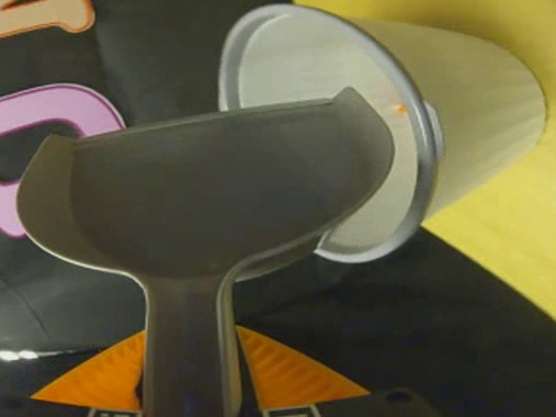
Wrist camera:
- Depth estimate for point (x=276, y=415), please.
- 3 inches
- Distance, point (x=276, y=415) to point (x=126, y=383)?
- 2 inches
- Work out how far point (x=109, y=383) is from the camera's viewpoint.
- 3 inches
